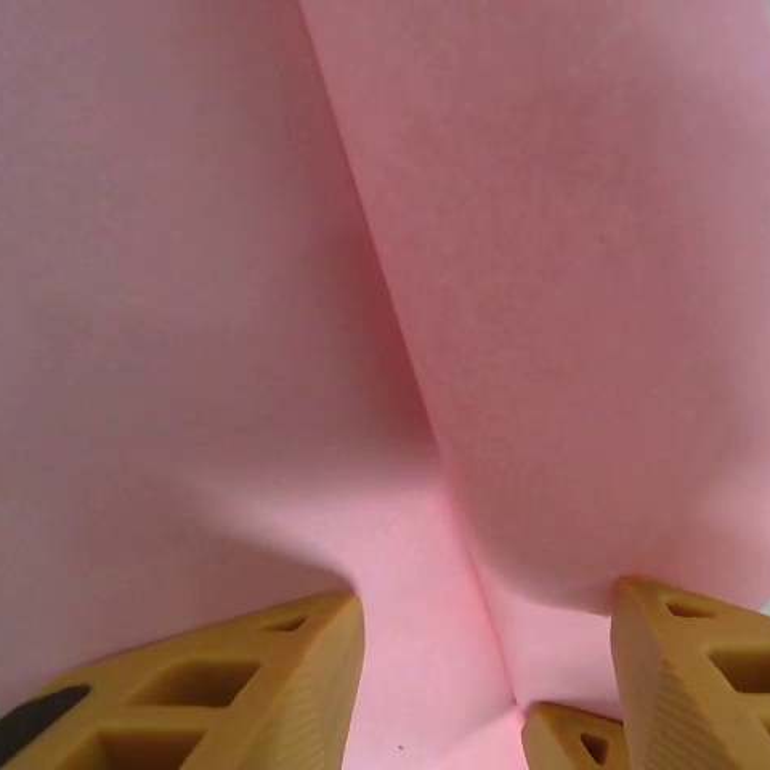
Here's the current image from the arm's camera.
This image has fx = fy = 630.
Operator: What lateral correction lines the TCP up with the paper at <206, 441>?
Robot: My estimate is 30 millimeters left.
